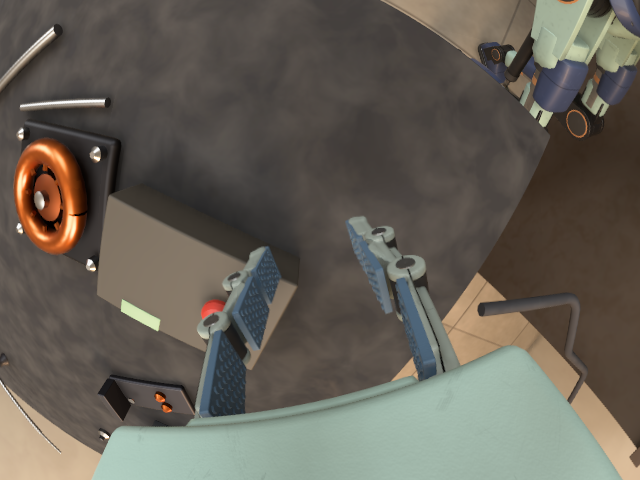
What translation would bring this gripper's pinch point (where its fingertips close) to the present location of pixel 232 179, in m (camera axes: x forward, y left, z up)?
(0.048, 0.065, 0.063)

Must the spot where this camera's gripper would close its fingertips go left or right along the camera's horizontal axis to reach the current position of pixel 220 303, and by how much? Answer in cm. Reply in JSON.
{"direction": "left", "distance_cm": 6.7}

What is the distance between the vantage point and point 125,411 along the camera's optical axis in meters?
0.29

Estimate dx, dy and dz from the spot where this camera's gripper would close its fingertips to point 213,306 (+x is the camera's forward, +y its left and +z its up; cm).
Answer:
(2.2, 7.2, -3.4)

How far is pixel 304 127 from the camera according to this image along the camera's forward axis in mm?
206

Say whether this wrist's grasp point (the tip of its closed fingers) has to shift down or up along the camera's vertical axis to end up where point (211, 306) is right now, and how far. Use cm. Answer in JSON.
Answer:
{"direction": "down", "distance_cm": 3.4}

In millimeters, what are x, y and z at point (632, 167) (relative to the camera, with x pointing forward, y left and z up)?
(410, -857, 199)

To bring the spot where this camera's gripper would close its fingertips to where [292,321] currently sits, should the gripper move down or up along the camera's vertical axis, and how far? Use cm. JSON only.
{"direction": "down", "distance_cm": 6.6}

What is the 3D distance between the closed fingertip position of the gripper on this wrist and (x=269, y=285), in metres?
0.03

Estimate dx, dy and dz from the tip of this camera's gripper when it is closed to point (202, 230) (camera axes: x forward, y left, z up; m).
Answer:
(0.028, 0.082, 0.021)

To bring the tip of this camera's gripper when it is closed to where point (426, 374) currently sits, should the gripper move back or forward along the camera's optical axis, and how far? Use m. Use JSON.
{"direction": "back", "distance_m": 0.104}

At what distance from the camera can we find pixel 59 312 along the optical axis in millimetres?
262

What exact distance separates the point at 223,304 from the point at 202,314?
1.8 centimetres

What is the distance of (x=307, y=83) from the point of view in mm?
194

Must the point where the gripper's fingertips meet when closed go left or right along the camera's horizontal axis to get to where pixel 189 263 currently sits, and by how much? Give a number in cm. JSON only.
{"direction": "left", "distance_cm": 8.8}

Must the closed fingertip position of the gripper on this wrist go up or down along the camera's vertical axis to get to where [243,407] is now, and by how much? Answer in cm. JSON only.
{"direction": "down", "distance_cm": 5.1}

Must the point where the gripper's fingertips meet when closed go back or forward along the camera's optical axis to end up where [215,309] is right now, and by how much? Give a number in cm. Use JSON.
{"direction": "forward", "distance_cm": 2.0}

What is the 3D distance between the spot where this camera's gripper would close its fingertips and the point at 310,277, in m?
0.08
